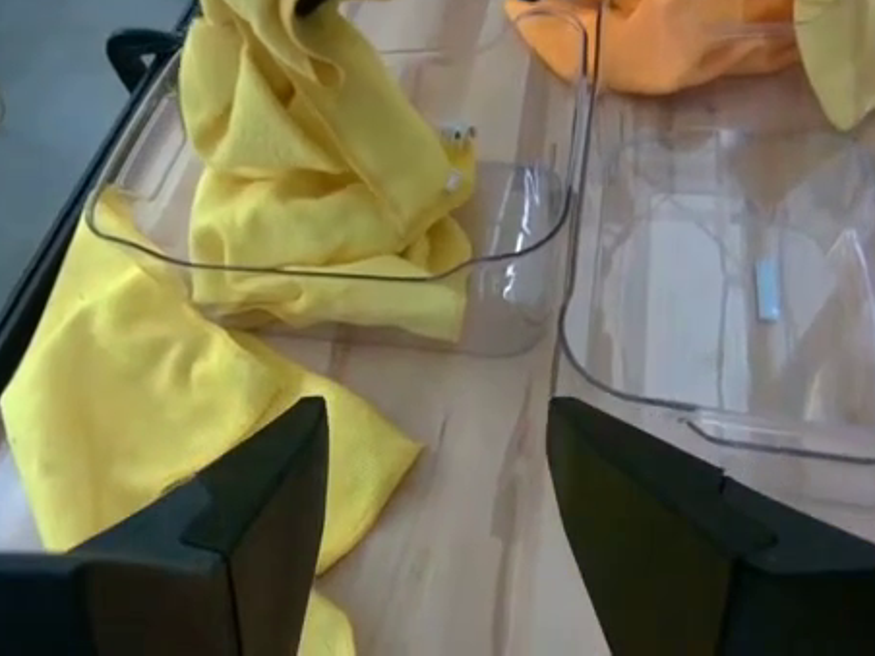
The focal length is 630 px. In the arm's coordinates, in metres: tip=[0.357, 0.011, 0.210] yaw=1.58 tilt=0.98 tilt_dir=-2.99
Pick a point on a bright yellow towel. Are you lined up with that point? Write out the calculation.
Bright yellow towel: at (335, 180)
Where the gripper would land if lowered straight down: (509, 625)
Gap right in the image ≈ -0.064 m
Gap up in the image ≈ 0.211 m
Image right, in the arm's axes = (cos(yaw), sin(yaw)) = (cos(1.58), sin(1.58)) = (-0.009, 1.000)
Image up, in the arm's axes = (-sin(yaw), cos(yaw)) = (-1.000, -0.009)
Move = gap right × image right + gap up × image up = -0.064 × (-0.009, 1.000) + 0.211 × (-1.000, -0.009) = (-0.210, -0.066) m
Goal = tip + move = (0.357, 0.011) + (-0.210, -0.066) = (0.147, -0.055) m
Length of the move = √((-0.210)² + (-0.066)²) = 0.220 m
Lined up (within 0.02 m)? 0.220 ≥ 0.02, so no
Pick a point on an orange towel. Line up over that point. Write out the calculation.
Orange towel: at (697, 29)
Where the gripper would land if lowered straight down: (509, 625)
Gap right in the image ≈ 0.159 m
Gap up in the image ≈ 0.322 m
Image right, in the arm's axes = (cos(yaw), sin(yaw)) = (cos(1.58), sin(1.58)) = (-0.009, 1.000)
Image up, in the arm's axes = (-sin(yaw), cos(yaw)) = (-1.000, -0.009)
Move = gap right × image right + gap up × image up = 0.159 × (-0.009, 1.000) + 0.322 × (-1.000, -0.009) = (-0.323, 0.156) m
Goal = tip + move = (0.357, 0.011) + (-0.323, 0.156) = (0.034, 0.167) m
Length of the move = √((-0.323)² + 0.156²) = 0.359 m
Lined up to begin with (within 0.02 m)? 0.359 ≥ 0.02, so no
